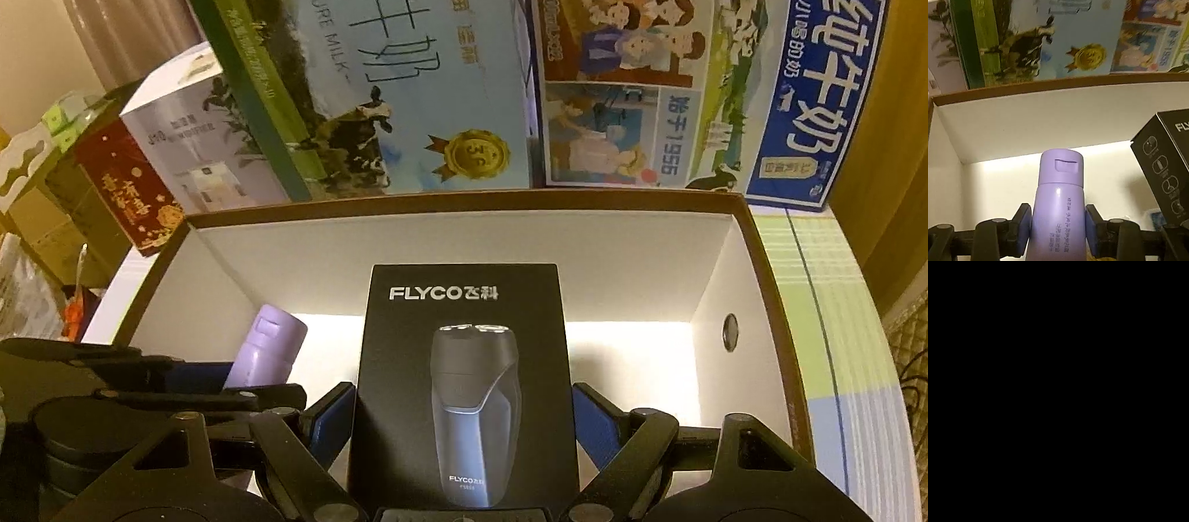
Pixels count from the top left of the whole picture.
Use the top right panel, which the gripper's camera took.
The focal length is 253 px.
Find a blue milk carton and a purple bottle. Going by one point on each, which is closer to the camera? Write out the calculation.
Blue milk carton: pixel (1187, 18), depth ≈ 32.4 cm
Purple bottle: pixel (1059, 204), depth ≈ 13.5 cm
Comparison: 13.5 < 32.4
Closer to the camera: purple bottle
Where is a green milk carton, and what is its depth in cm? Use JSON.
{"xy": [1045, 8], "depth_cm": 24.6}
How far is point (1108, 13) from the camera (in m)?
0.270
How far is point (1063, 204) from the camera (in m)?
0.135
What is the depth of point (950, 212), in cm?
21.8
